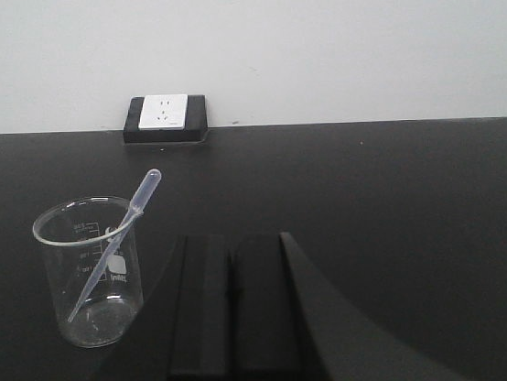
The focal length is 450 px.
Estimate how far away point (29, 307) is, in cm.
41.0
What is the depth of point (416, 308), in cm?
37.9
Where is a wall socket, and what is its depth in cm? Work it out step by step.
Position in the image: (166, 115)
Edge pixels: (141, 112), (186, 112)
Size in pixels = 186 - 141 = 45 px
Real size ≈ 8.5 cm
Depth = focal length · real size / size in pixels = 450 · 8.5 / 45 = 85.0 cm
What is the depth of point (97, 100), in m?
0.901
